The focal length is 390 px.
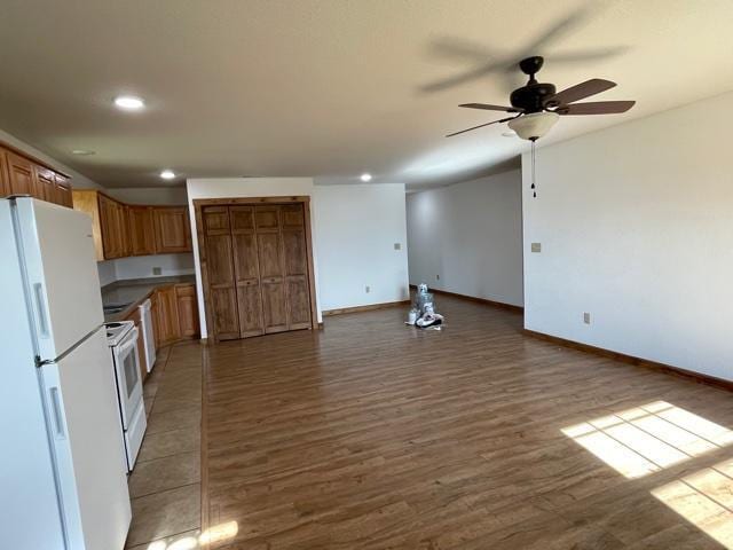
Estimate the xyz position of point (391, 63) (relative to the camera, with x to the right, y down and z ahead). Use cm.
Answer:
(14, -119, 222)

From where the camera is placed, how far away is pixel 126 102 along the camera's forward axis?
2574 millimetres

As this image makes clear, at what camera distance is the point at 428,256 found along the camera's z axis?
31.1 feet

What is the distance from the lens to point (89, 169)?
456 cm

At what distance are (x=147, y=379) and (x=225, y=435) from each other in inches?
73.4

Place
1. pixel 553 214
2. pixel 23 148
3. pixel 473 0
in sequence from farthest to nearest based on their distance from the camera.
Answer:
pixel 553 214
pixel 23 148
pixel 473 0

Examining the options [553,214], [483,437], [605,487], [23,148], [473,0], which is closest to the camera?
[473,0]

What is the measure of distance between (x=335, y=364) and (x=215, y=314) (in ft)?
7.85

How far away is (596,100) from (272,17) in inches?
106

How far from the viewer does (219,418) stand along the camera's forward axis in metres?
3.30

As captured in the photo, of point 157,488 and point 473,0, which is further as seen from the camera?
point 157,488

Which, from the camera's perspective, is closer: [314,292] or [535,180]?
[535,180]

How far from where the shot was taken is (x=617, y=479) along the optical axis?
2.24 metres

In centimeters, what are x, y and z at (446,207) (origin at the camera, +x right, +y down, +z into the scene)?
(174, -147, 860)

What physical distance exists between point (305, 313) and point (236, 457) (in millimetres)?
3759

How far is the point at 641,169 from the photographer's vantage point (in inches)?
151

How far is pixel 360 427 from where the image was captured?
9.85ft

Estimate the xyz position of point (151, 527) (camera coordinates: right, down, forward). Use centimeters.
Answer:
(-113, 133, 207)

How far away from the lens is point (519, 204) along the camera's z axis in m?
6.57

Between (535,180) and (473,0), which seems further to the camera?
(535,180)

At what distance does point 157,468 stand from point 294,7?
2.82m

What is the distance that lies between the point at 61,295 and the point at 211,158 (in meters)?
3.27

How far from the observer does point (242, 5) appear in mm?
1607
